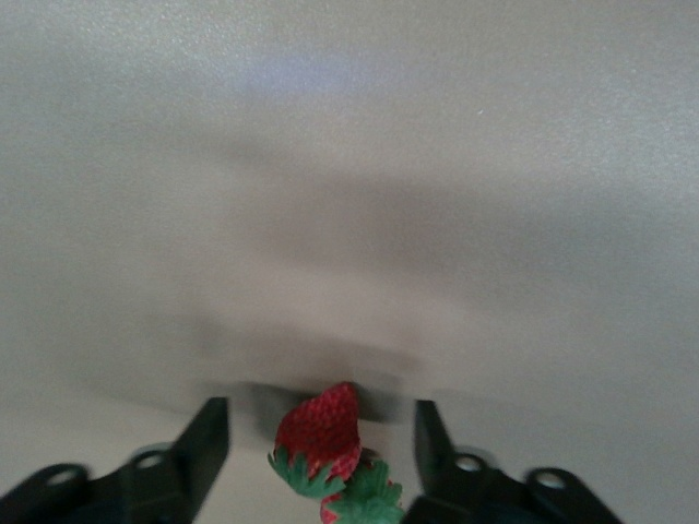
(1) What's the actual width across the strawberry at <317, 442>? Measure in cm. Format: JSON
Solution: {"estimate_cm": 3.1}
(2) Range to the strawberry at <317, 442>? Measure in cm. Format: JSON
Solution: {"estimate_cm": 14.3}
